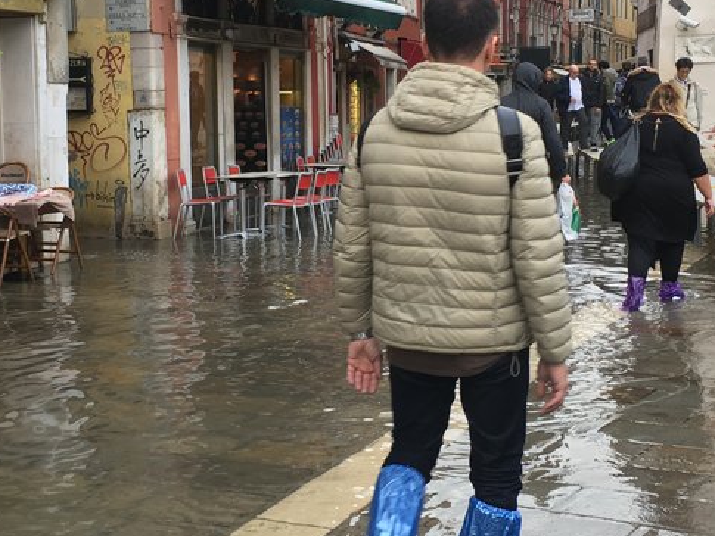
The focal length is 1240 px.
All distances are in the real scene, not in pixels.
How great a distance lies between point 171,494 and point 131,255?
28.4 ft

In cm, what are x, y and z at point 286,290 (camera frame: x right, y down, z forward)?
(-61, 20, 1068)

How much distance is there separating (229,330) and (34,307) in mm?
2114

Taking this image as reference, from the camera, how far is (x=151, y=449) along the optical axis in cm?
577

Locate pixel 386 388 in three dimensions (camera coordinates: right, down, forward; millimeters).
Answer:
(167, 683, 7074)

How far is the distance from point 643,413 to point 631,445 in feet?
2.12

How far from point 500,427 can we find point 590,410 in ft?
10.2

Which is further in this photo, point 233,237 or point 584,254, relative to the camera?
point 233,237

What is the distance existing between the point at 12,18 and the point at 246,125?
19.8 feet

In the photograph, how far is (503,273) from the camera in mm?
3313

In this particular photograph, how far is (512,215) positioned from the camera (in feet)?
10.8

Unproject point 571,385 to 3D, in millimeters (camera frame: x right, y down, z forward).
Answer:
(1195, 654, 6960)

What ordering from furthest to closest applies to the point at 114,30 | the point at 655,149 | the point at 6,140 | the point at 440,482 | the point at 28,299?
the point at 114,30 > the point at 6,140 > the point at 28,299 > the point at 655,149 > the point at 440,482

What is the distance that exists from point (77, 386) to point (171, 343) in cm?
133

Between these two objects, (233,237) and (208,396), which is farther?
(233,237)

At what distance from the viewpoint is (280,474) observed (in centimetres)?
538

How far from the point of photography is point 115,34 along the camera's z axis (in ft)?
49.6

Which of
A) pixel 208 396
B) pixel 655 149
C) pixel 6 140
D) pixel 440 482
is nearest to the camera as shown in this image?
pixel 440 482

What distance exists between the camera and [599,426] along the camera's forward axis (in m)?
6.07

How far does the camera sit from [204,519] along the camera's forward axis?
15.8 feet

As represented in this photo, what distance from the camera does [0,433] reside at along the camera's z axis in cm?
608

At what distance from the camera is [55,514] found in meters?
4.87

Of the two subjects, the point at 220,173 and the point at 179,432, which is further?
the point at 220,173
